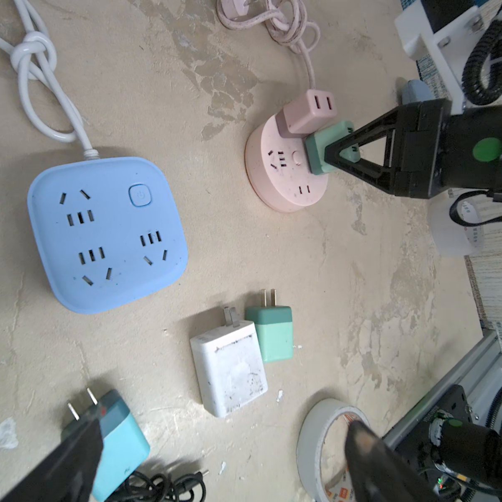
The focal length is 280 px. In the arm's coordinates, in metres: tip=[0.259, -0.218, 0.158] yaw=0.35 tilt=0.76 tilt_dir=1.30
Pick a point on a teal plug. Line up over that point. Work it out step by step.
Teal plug: at (272, 318)
Spot straight below the gripper: (129, 334)
Error right in the image: about 0.123 m
Error up in the image: about 0.007 m
Image right, in the arm's axes = (cos(yaw), sin(yaw)) = (cos(0.35), sin(0.35)) = (0.939, 0.343)
Image up, in the arm's axes = (-sin(yaw), cos(yaw)) = (-0.343, 0.939)
Move = error right * image right + error up * image up = 0.123 * (0.939, 0.343) + 0.007 * (-0.343, 0.939) = (0.113, 0.049) m
Target = tip + move = (0.259, -0.218) + (0.113, 0.049) = (0.372, -0.169) m
Distance to move = sqrt(0.113^2 + 0.049^2) = 0.123 m
Lined up before moving (within 0.02 m)? 0.123 >= 0.02, so no
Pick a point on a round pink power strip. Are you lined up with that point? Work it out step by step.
Round pink power strip: at (288, 187)
Spot straight below the gripper: (129, 334)
Error right in the image: about 0.152 m
Error up in the image: about 0.131 m
Image right, in the arm's axes = (cos(yaw), sin(yaw)) = (cos(0.35), sin(0.35)) = (0.939, 0.343)
Image up, in the arm's axes = (-sin(yaw), cos(yaw)) = (-0.343, 0.939)
Move = error right * image right + error up * image up = 0.152 * (0.939, 0.343) + 0.131 * (-0.343, 0.939) = (0.098, 0.175) m
Target = tip + move = (0.259, -0.218) + (0.098, 0.175) = (0.357, -0.043) m
Distance to move = sqrt(0.098^2 + 0.175^2) = 0.201 m
Lined up (within 0.02 m)? 0.201 >= 0.02, so no
